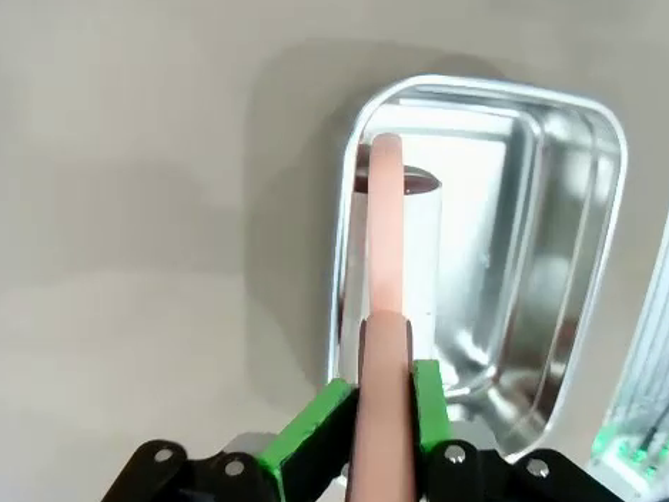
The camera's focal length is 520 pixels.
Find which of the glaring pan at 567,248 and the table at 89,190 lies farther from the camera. the glaring pan
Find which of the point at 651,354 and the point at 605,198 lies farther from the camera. the point at 651,354
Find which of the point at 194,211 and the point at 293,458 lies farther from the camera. the point at 194,211
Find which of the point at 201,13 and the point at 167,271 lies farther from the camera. the point at 167,271
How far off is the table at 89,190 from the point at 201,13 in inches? 3.4 inches
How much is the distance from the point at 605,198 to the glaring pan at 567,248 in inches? 1.4 inches
